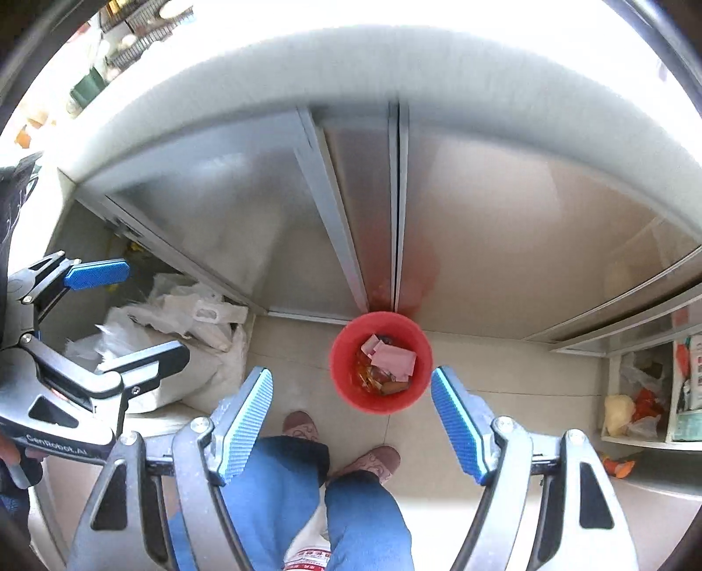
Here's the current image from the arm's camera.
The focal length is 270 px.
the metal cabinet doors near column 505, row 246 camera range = 24 cm
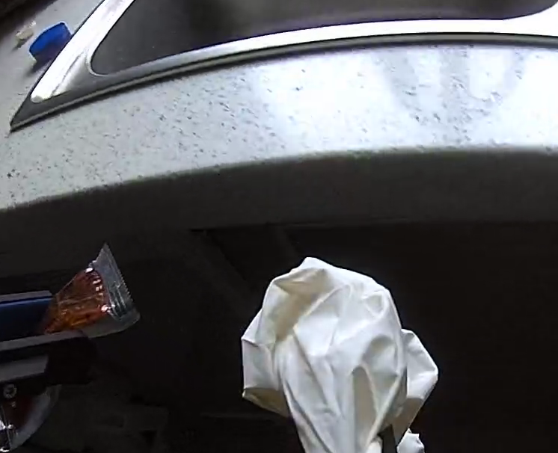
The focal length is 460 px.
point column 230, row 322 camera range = 43 cm
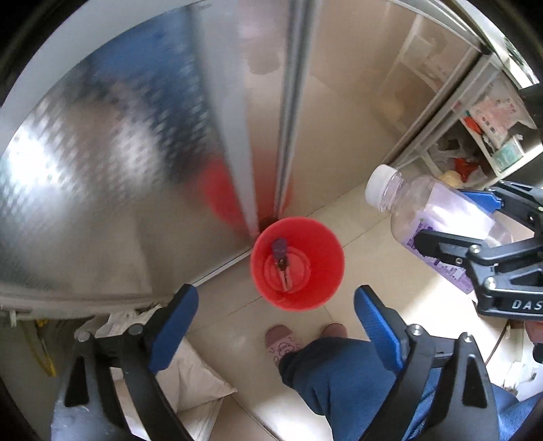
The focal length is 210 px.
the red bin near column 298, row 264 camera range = 59 cm
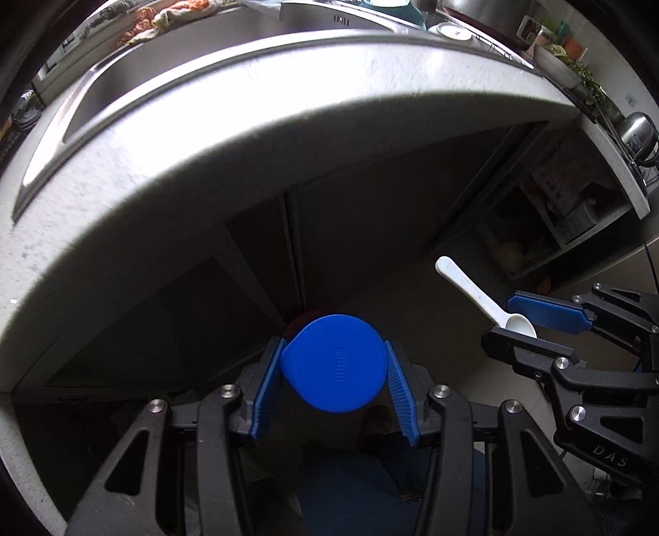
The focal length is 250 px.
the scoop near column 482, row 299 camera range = 11 cm
